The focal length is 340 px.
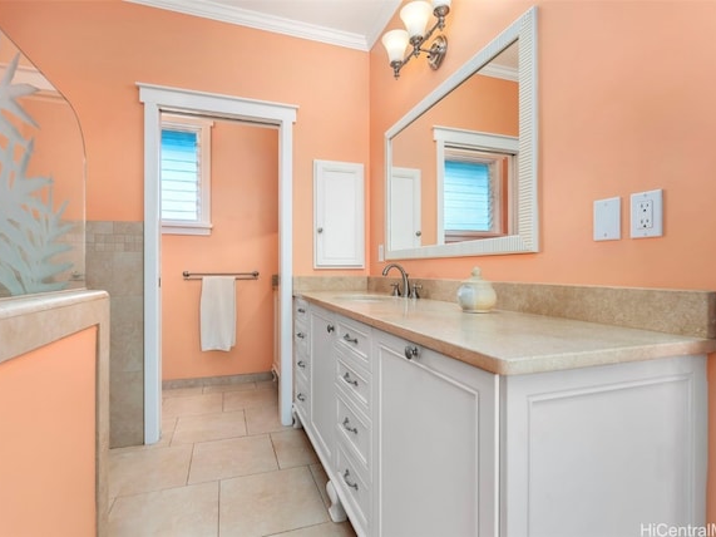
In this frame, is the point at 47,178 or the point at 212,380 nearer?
the point at 47,178

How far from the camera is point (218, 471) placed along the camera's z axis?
1.69 metres

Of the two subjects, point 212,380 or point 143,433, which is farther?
point 212,380

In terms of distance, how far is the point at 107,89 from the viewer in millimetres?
1934

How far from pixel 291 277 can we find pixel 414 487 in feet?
5.39

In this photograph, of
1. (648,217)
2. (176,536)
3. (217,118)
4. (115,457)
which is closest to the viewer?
(648,217)

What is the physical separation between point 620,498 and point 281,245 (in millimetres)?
1995

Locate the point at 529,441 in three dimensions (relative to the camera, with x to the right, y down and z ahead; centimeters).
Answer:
(30, 30, 61)

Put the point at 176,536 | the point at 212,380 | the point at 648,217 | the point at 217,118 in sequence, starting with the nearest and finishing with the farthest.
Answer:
the point at 648,217 < the point at 176,536 < the point at 217,118 < the point at 212,380

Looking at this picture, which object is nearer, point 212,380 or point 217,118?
point 217,118

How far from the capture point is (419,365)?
2.72 ft

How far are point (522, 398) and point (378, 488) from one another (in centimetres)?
65

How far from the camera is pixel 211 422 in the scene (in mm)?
2217

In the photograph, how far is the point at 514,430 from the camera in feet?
1.95

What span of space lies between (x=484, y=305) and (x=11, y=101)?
145 cm

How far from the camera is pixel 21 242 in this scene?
0.82m

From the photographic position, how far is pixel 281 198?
2296mm

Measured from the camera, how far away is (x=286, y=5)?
2.14m

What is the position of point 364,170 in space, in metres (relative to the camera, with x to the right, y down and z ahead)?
(0.04, -0.72, 2.51)

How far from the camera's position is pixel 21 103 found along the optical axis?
2.86ft

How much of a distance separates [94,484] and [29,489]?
1.49ft

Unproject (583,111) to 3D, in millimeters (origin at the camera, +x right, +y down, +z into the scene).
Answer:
(663, -465, 1041)

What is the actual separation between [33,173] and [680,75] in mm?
1660
